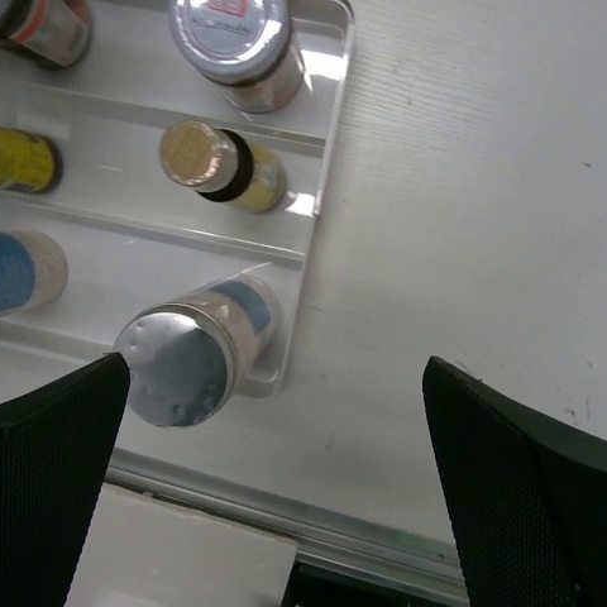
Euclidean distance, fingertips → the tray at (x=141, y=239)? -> Distance is 0.260 m.
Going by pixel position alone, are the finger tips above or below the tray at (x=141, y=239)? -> The finger tips appear below the tray at (x=141, y=239) in the image.
